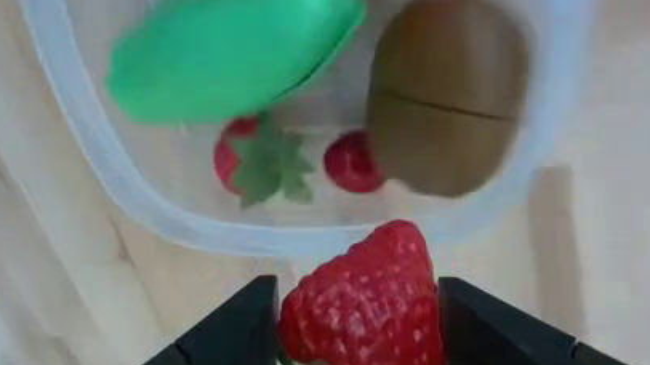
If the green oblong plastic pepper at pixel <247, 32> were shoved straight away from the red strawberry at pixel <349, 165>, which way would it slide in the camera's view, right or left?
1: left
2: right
1

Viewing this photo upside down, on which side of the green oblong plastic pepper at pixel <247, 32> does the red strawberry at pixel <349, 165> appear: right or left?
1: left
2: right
1

